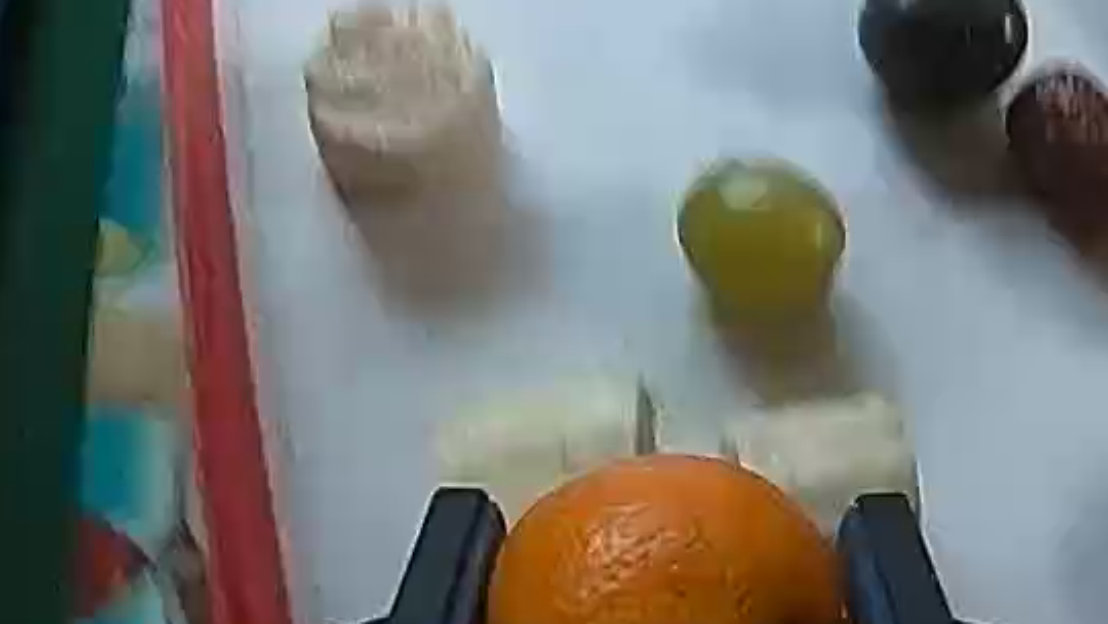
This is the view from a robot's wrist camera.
Query: The green grape wider than 1 cm? (yes/no)
Result: Yes
Query: Which horizontal direction should the green grape be moved so that it is in the centre of the image, not off to one side?
Result: Left
